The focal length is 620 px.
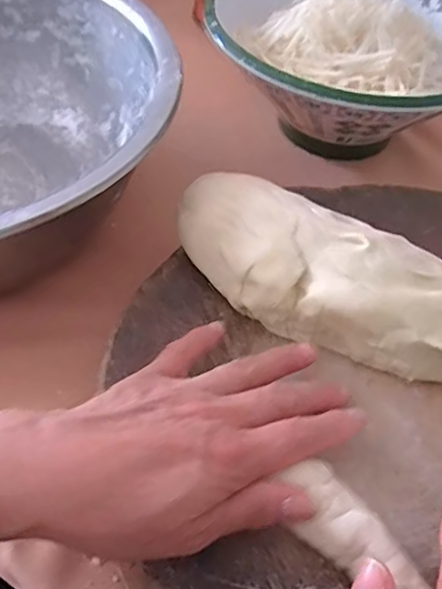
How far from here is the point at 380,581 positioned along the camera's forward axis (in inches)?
8.16

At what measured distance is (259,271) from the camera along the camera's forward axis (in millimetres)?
337

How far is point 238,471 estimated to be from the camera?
251mm

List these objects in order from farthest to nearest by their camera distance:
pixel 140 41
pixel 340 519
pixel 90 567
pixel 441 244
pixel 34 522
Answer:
pixel 140 41 > pixel 441 244 > pixel 90 567 > pixel 340 519 > pixel 34 522

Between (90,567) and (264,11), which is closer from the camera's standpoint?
(90,567)

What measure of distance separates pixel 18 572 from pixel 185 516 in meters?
0.115

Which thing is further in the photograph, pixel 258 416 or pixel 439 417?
pixel 439 417

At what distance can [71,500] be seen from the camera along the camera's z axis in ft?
0.744

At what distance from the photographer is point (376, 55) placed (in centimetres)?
45.7

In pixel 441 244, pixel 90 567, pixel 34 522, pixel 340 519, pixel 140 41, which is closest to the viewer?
pixel 34 522

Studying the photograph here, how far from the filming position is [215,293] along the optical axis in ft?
1.209

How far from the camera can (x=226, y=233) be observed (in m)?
0.353

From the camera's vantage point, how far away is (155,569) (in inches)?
10.37

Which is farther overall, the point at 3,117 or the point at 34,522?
the point at 3,117

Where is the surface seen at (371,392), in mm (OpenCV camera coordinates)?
(82, 53, 331)

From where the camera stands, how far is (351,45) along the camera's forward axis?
47.6 cm

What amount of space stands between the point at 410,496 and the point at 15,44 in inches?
18.76

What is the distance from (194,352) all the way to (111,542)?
0.106 m

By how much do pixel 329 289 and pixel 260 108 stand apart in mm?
306

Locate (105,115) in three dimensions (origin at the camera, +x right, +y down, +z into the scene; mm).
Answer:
(-92, -143, 509)

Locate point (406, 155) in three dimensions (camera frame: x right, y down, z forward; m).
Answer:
(0.166, -0.124, 0.558)

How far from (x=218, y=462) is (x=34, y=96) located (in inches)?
16.25

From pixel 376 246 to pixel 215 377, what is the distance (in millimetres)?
117
